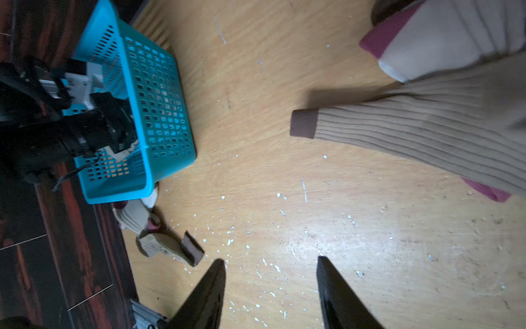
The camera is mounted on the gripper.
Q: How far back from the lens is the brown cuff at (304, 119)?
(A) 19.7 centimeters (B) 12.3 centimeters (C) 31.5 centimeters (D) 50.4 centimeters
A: A
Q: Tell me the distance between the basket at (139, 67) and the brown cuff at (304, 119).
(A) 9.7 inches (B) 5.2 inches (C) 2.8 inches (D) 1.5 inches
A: A
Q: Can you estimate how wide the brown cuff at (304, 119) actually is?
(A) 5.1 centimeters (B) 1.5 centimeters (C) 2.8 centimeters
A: C
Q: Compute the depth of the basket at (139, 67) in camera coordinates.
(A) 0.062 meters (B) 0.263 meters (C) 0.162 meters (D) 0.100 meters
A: B
